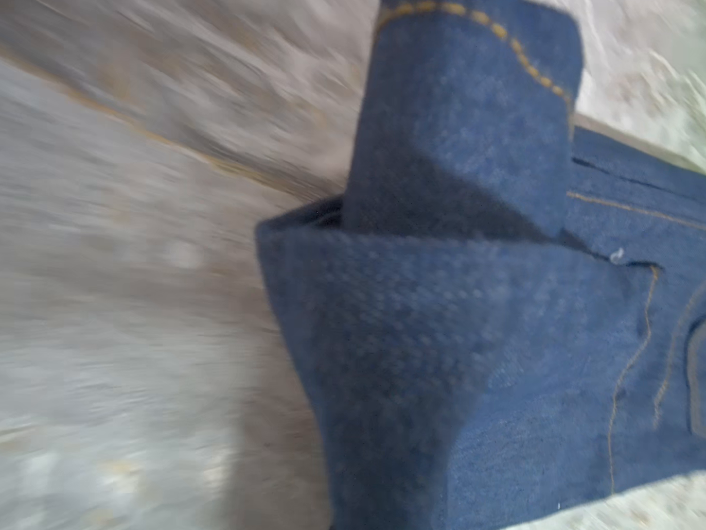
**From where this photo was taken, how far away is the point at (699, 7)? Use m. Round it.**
0.25 metres.

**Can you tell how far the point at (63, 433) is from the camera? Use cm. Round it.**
14 centimetres.

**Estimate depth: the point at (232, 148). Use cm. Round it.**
15 centimetres.

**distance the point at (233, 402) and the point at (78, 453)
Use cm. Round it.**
6 centimetres.

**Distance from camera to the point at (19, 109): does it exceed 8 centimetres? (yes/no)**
Yes.

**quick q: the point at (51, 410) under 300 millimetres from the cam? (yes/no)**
Yes.

